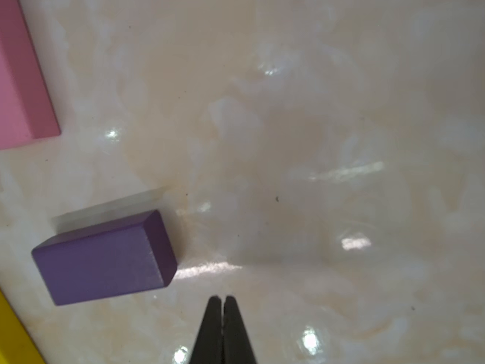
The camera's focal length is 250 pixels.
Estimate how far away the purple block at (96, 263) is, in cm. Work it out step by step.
True size ≈ 6.0 cm
Edge pixels: (42, 277), (171, 245)
Apparent size = √((171 - 42)² + (277 - 245)²) = 133 px
Depth = focal length · true size / apparent size = 250 · 6.0 / 133 = 11.3 cm
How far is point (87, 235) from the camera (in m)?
0.107
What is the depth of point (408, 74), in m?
0.087
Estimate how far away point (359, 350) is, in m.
0.112
